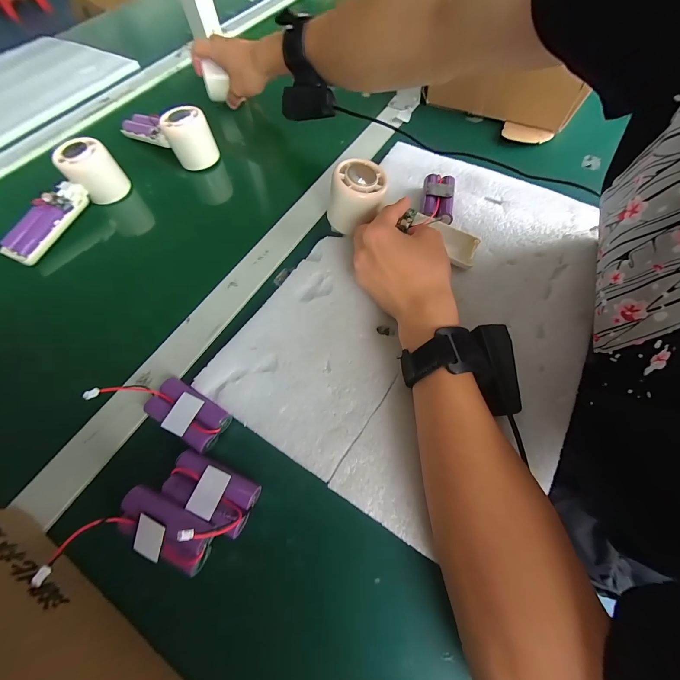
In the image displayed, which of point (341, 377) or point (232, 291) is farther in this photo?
point (232, 291)

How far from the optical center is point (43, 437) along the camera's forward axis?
1.705 ft

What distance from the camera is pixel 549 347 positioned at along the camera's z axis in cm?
25.9

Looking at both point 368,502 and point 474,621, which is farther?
point 368,502

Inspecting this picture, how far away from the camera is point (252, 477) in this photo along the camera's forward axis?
0.237m

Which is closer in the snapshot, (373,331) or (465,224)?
(373,331)

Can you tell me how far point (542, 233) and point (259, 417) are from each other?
351 millimetres

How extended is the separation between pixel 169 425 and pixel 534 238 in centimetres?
40.1

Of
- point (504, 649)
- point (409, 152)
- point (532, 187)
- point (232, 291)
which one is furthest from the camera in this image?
point (409, 152)

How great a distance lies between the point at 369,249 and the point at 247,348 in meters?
0.139

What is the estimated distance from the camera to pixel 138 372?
270mm

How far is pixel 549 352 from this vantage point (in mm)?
258

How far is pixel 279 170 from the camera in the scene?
544mm

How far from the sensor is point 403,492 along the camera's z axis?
8.37 inches

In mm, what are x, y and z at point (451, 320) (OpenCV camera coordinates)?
(80, -14, 209)

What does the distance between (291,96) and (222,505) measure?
0.455 m

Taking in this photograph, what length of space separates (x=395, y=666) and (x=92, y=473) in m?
0.256

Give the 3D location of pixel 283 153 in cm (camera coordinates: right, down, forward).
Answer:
(-10.0, -33.1, 51.4)

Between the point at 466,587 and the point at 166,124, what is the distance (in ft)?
1.758

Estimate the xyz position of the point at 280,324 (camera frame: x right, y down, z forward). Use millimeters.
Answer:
(-58, -15, 278)

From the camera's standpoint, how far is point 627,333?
8.76 inches

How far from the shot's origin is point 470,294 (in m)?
0.293

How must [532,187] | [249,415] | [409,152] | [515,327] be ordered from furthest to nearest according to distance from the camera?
[409,152] > [532,187] > [515,327] > [249,415]
